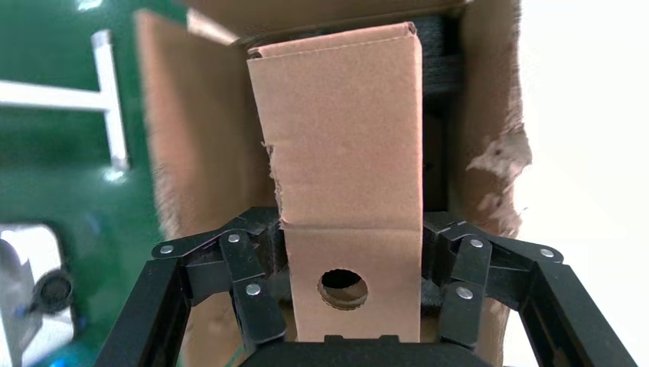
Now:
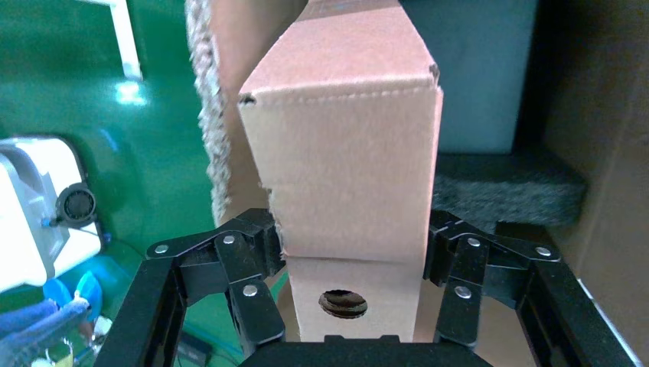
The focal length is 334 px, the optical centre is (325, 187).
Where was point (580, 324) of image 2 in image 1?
on the gripper
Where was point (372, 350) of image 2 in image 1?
on the gripper
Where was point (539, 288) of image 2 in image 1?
on the gripper
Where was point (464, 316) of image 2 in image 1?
on the gripper
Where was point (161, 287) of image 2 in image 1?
on the gripper
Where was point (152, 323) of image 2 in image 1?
on the gripper
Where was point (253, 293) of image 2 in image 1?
on the gripper
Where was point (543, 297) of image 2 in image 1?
on the gripper
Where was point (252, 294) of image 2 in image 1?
on the gripper
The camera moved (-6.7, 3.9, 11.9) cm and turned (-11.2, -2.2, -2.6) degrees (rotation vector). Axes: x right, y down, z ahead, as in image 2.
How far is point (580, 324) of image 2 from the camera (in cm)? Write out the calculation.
Same point in image 1: it moves with the camera, so can't triangulate
Depth ≈ 8.4 cm
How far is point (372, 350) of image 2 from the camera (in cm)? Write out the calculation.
Same point in image 1: it moves with the camera, so can't triangulate
Depth ≈ 7.1 cm
